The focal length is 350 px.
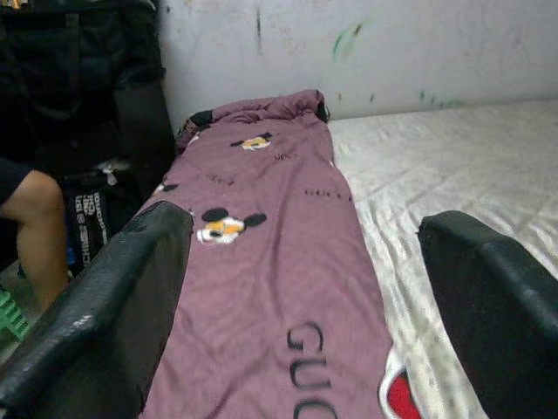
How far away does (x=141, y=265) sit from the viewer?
0.222 feet

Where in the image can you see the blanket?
(270,262)

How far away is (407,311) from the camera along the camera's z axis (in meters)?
0.459

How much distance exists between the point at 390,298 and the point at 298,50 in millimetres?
1012

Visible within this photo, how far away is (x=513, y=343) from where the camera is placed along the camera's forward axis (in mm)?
64

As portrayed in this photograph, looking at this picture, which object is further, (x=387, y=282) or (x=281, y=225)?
(x=281, y=225)

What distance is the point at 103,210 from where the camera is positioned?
1.130 meters

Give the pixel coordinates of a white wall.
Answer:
[392, 44]

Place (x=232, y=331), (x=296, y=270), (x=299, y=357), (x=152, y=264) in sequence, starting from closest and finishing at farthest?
1. (x=152, y=264)
2. (x=299, y=357)
3. (x=232, y=331)
4. (x=296, y=270)

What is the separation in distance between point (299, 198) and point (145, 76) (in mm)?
624

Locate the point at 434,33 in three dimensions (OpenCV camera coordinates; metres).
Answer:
(0.525, -0.584, 1.192)

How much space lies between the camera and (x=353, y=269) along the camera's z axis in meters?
0.494

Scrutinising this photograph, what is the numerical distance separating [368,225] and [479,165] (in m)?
0.373

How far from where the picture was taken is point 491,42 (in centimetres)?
119.6

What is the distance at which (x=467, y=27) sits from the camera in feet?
3.869

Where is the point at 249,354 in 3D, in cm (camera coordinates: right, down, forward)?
(-3.2, 16.2, 39.2)

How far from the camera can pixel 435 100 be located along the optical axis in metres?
1.288

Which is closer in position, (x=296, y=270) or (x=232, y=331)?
(x=232, y=331)
